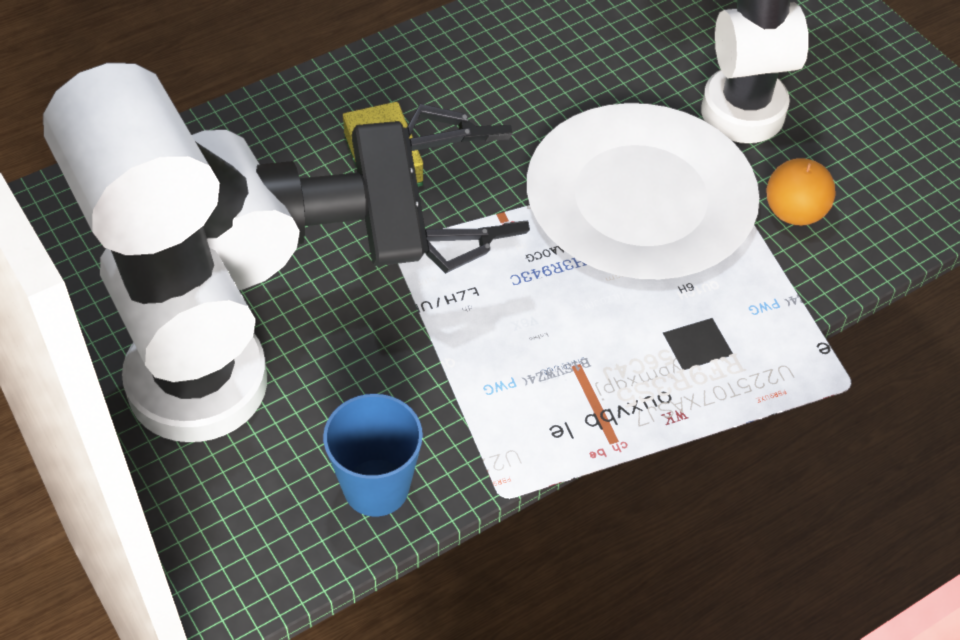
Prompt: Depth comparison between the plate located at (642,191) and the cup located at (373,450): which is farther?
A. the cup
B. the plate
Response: B.

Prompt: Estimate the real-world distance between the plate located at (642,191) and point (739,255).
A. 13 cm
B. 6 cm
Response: A.

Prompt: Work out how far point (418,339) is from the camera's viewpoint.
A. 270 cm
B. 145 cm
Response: B.

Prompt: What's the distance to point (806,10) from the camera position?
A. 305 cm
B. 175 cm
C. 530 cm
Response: B.

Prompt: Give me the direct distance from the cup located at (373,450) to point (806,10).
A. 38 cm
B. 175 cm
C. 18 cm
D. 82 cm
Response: D.

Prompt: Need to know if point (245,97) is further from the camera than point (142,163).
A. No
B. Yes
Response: B.

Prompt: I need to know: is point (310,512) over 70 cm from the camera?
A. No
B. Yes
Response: B.

